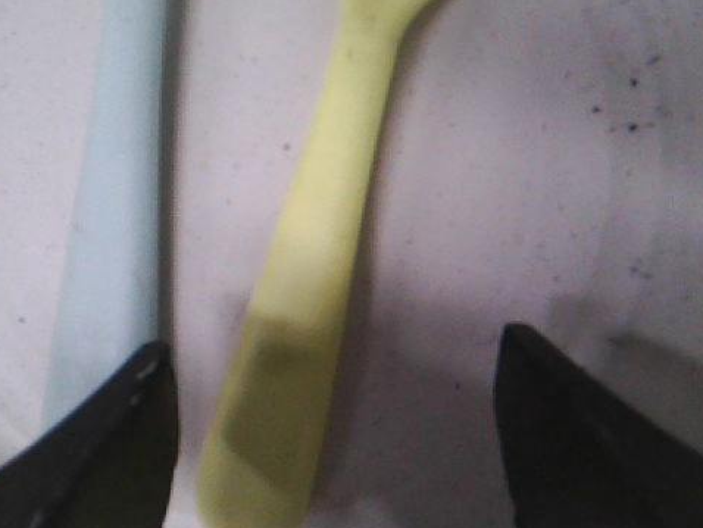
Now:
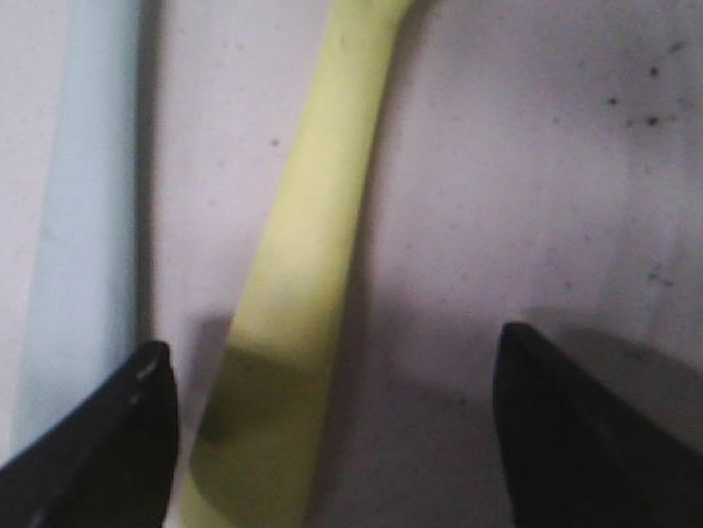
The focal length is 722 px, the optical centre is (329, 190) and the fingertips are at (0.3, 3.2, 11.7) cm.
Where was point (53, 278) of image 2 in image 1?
[82, 271]
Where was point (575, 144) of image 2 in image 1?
[562, 149]
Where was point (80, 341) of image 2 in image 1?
[106, 329]
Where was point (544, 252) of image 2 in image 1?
[534, 248]
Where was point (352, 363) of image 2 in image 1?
[356, 350]
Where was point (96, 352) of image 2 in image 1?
[120, 339]
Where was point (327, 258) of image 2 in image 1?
[333, 252]
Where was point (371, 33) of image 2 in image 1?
[375, 47]
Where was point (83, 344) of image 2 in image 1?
[108, 332]
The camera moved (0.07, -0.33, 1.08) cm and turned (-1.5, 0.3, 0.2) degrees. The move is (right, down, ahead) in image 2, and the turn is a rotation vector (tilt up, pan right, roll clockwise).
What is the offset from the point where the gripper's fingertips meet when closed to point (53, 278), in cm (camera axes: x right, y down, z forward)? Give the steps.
Match in image 1: (82, 271)
Lens distortion: small
Without the rotation = (82, 271) rotated by (1.5, -0.3, -0.2) degrees = (79, 253)
Shift in x = 79 - 53 = 26 px
Pixels from centre = 79 - 329 = -250 px
Depth = (focal length * move right - pixels from centre * move ahead) / shift = (722 * 0.07 - (-250) * 1.08) / 26 = (50.54 - (-270)) / 26 = 320.54 / 26 = 12.3 cm
Right of the camera = (x - centre x) * depth / focal length = (53 - 329) * 12.3 / 722 = -4.7 cm
Down from the camera = (y - centre y) * depth / focal length = (278 - 190) * 12.3 / 722 = 1.5 cm
From the fingertips = (right, down, depth) - fingertips = (-4.7, 1.5, 12.3) - (0.3, 3.2, 11.7) = (-5.0, -1.7, 0.6) cm
Between the fingers? maybe
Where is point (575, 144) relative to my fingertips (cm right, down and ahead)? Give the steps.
Match in image 1: (562, 149)
Lens distortion: small
Without the rotation = (562, 149) rotated by (1.5, -0.3, -0.2) degrees = (558, 129)
Shift in x = 558 - 575 = -17 px
Pixels from centre = 558 - 329 = 229 px
Depth = (focal length * move right - pixels from centre * move ahead) / shift = (722 * 0.07 - 229 * 1.08) / (-17) = (50.54 - 247.32) / (-17) = -196.78 / (-17) = 11.6 cm
Right of the camera = (x - centre x) * depth / focal length = (575 - 329) * 11.6 / 722 = 4.0 cm
Down from the camera = (y - centre y) * depth / focal length = (144 - 190) * 11.6 / 722 = -0.7 cm
From the fingertips = (right, down, depth) - fingertips = (4.0, -0.7, 11.6) - (0.3, 3.2, 11.7) = (3.7, -3.9, -0.1) cm
Between the fingers? no
